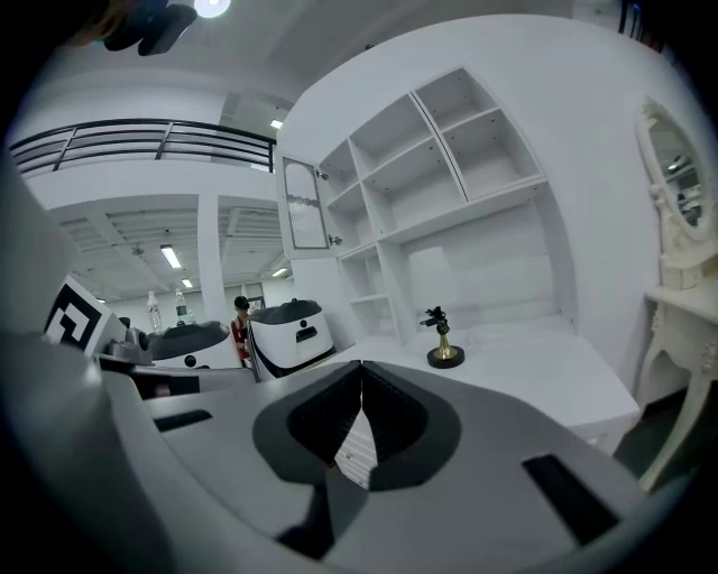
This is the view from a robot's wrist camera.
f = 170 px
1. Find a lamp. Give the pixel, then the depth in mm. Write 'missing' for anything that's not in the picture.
(443,339), 522 mm
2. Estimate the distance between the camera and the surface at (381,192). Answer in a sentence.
The surface at (381,192) appears at a camera distance of 886 mm.
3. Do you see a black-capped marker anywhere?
no
